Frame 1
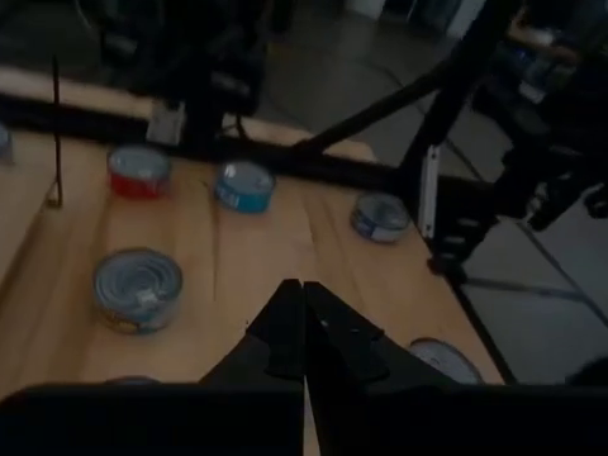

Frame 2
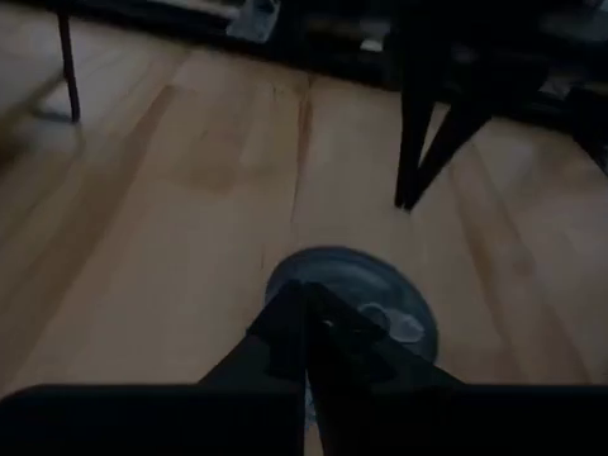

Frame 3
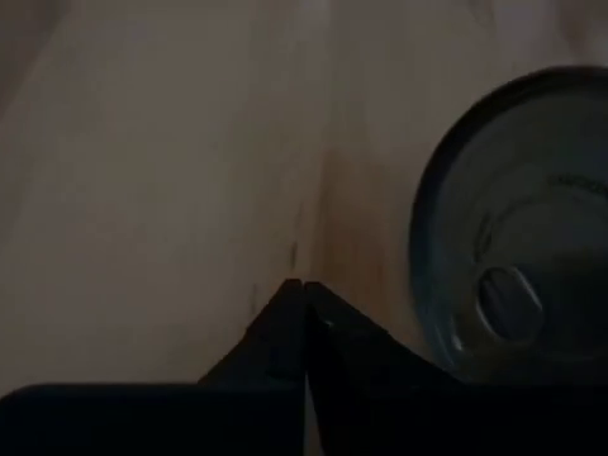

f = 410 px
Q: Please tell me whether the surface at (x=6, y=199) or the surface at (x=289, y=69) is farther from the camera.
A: surface at (x=289, y=69)
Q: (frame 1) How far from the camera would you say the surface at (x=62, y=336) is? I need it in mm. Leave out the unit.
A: 347
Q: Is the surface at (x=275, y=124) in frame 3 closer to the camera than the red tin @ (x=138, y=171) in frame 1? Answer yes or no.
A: yes
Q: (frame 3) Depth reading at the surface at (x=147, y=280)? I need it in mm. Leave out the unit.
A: 109
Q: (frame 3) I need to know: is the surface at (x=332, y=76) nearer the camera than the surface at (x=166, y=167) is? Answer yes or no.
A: no
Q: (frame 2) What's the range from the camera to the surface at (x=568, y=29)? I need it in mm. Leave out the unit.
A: 175
